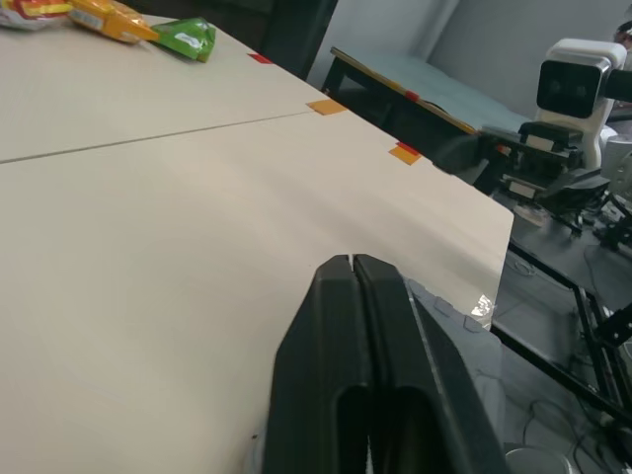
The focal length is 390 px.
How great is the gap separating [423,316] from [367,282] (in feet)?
0.04

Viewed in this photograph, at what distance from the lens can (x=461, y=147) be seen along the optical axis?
0.29m

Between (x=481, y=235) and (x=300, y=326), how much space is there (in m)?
0.56

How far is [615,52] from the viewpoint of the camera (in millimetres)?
257

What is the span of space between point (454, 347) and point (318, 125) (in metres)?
0.61

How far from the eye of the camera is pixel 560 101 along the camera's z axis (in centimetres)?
28.0

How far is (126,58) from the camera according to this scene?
21.17 inches

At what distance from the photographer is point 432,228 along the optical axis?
51.6 centimetres

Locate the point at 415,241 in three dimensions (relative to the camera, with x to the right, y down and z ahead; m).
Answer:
(0.115, 0.008, 0.468)

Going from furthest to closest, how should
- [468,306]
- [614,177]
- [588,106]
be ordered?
1. [468,306]
2. [614,177]
3. [588,106]

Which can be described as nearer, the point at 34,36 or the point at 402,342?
the point at 402,342

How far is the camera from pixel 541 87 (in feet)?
0.94

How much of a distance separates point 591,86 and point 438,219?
298 millimetres

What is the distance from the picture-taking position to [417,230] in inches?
19.33

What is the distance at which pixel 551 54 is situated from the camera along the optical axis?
27.4 cm

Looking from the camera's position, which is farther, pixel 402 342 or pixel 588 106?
pixel 588 106

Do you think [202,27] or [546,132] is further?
[202,27]

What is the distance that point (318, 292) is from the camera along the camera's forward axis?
0.240 ft

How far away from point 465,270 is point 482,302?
54mm

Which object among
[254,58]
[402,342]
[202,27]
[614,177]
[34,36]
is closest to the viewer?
[402,342]

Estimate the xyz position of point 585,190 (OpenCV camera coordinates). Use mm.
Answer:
(216, -36, 314)

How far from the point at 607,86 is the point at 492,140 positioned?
79 mm

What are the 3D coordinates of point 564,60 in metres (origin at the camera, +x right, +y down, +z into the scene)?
(0.169, -0.120, 0.267)
